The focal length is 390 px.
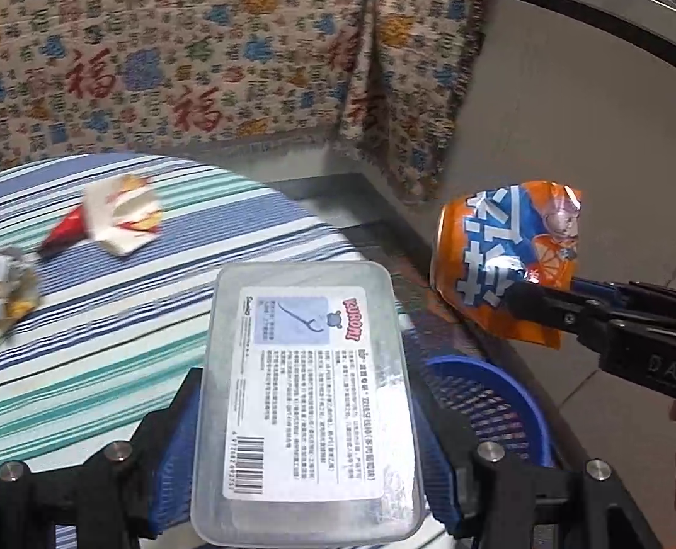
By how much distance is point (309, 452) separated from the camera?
0.282 feet

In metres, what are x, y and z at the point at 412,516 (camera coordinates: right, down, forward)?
(0.019, 0.059, 0.080)

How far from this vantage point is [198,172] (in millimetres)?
402

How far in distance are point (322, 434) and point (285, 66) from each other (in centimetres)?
91.0

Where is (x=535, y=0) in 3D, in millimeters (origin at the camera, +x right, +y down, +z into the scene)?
(354, -466, 477)

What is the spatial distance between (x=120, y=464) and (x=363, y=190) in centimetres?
120.7

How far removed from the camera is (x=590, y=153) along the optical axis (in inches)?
19.68

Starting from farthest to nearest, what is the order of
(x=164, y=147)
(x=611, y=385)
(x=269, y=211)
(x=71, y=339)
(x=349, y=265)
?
(x=164, y=147)
(x=611, y=385)
(x=269, y=211)
(x=71, y=339)
(x=349, y=265)

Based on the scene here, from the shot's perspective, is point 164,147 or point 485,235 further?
point 164,147

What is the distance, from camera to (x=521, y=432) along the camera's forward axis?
490 millimetres

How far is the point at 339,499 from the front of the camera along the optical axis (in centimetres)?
8.0

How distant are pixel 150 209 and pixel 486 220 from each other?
291 millimetres

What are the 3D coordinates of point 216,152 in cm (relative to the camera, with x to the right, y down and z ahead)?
(-30.4, -31.2, 91.2)

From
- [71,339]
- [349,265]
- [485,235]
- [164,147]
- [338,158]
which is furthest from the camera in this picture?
[338,158]

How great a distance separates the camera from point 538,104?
0.56 m

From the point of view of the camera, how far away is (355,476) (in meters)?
0.08

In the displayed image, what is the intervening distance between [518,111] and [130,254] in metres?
0.66

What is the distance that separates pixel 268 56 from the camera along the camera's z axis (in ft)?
2.56

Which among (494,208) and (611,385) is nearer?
(494,208)

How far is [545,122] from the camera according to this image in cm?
56.1

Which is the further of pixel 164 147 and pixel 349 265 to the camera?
pixel 164 147

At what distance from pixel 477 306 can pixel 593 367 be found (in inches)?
22.36

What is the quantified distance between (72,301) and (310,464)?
24.9 cm
